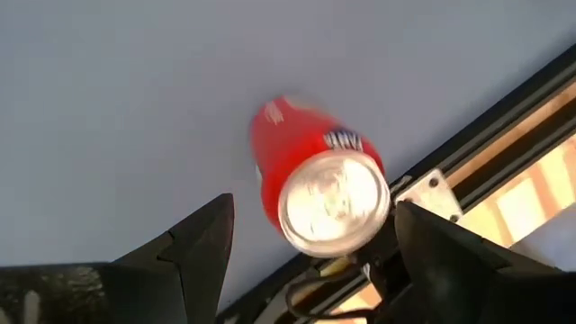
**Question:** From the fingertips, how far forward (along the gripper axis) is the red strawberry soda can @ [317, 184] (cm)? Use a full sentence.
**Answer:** Only counting the approach direction, the red strawberry soda can @ [317, 184] is forward of the fingertip plane by 1.2 centimeters.

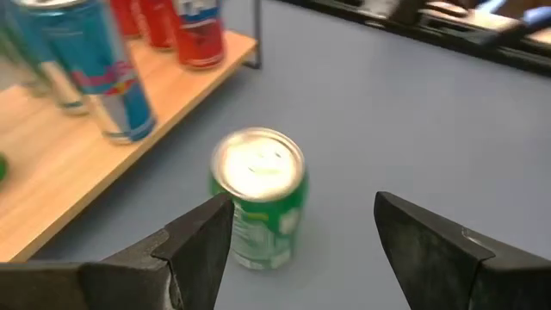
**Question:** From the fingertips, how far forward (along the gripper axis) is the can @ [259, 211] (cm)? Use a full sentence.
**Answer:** Only counting the approach direction, the can @ [259, 211] is forward of the fingertip plane by 4.8 centimeters.

